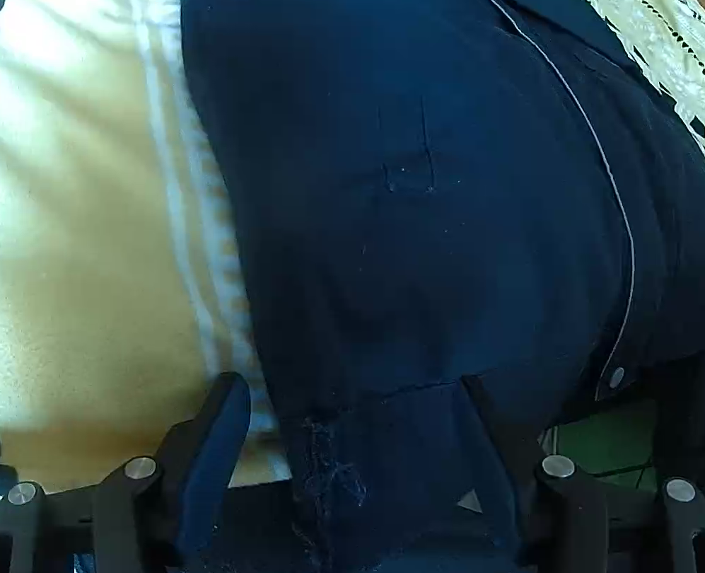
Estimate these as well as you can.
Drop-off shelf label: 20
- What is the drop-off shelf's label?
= 20
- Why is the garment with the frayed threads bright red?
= It isn't red; it's dark navy.
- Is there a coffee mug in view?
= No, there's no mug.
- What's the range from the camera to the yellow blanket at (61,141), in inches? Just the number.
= 5.4
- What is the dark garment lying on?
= It is lying partly over a yellow cloth with pale stripes along its edge.
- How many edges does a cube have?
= Twelve edges
